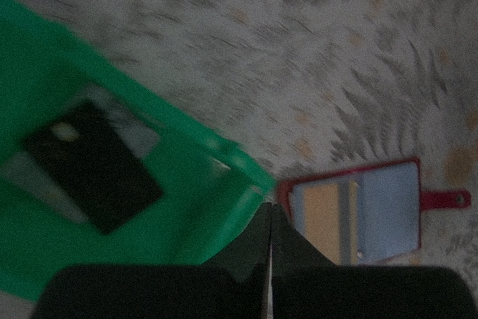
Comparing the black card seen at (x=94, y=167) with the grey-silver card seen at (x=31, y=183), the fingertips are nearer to the black card.
